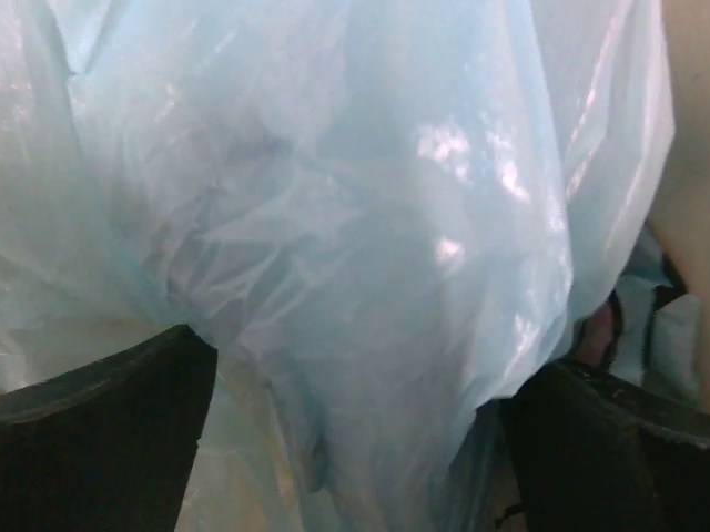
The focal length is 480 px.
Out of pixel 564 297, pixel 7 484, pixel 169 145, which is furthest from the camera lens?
pixel 169 145

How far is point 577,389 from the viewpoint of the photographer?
0.086 metres

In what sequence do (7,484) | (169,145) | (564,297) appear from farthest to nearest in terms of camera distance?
(169,145) → (564,297) → (7,484)

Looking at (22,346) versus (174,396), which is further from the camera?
(22,346)

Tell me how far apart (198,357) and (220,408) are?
0.024m

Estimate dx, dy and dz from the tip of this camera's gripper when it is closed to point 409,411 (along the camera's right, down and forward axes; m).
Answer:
(0.012, 0.016, -0.039)

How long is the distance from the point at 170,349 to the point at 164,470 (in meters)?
0.025

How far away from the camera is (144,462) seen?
0.094 m

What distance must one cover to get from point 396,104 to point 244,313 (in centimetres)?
6.1

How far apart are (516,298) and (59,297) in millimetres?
122

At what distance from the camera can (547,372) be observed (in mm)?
97

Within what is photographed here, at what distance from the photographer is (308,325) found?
0.114m

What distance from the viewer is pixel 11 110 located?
0.444 feet

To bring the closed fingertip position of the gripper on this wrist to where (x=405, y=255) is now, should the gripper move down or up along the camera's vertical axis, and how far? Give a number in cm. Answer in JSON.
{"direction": "up", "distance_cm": 2.1}

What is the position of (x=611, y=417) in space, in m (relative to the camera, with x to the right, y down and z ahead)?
(0.040, 0.023, 0.072)

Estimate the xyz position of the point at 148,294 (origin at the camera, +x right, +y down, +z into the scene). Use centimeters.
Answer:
(-5.5, 0.8, 13.0)

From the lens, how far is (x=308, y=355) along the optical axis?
0.115 metres

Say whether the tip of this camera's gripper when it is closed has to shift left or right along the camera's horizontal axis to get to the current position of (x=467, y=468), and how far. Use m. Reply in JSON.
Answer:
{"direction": "right", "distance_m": 0.027}

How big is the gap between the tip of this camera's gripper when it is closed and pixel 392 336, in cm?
4.0

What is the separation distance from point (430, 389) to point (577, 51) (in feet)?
0.273

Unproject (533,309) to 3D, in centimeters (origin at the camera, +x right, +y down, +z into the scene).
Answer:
(3.8, 0.9, 10.0)

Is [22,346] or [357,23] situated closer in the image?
[357,23]

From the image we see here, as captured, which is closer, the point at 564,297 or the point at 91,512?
the point at 91,512

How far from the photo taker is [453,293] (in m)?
0.105

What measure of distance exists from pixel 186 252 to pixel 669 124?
0.119 m

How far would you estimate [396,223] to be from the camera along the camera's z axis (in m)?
0.108

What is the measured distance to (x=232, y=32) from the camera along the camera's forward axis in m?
0.119
